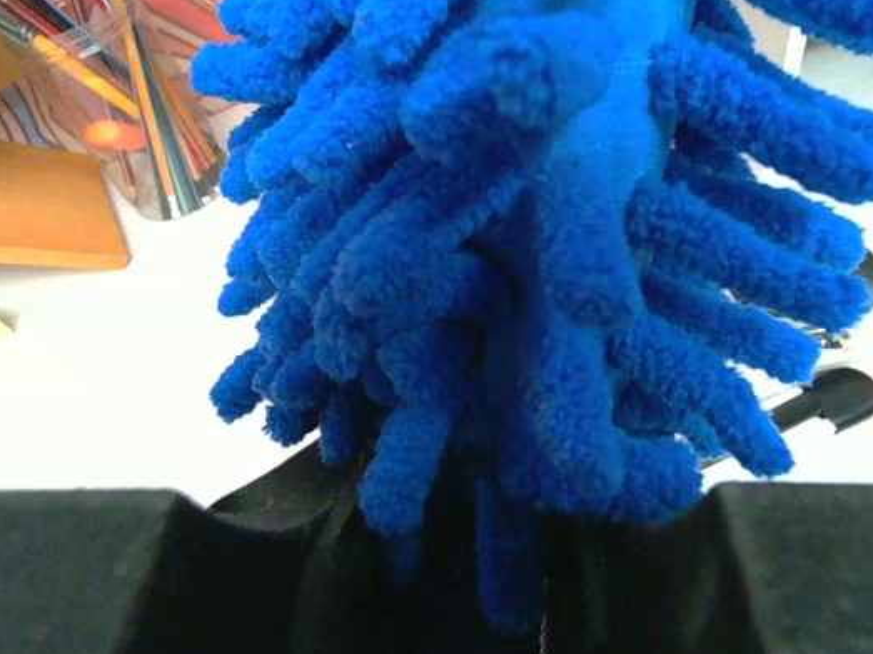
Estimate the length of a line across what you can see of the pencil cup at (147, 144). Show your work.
True size ≈ 14.0 cm
Endpoints: (79, 27), (188, 213)
Apparent size = √((188 - 79)² + (213 - 27)²) = 216 px
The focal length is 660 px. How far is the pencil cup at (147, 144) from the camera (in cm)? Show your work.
Depth = focal length × true size / apparent size = 660 × 14.0 / 216 = 42.8 cm
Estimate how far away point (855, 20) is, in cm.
6.1
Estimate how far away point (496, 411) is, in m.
0.08
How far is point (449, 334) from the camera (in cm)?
7.5
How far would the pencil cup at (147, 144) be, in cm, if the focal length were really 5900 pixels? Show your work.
Depth = focal length × true size / apparent size = 5900 × 14.0 / 216 = 382.4 cm
